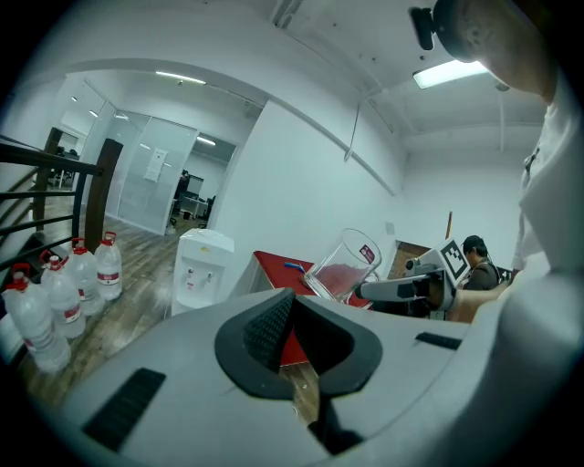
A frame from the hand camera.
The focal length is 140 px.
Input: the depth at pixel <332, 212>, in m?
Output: Pixel <332, 212> sits about 1.470 metres away.
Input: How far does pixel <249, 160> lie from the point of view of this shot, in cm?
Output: About 105.3 centimetres.
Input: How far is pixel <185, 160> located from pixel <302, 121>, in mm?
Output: 2573 millimetres
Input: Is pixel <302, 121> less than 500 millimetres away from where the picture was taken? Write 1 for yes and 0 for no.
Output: 0
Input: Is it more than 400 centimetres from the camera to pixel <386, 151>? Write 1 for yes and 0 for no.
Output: 0
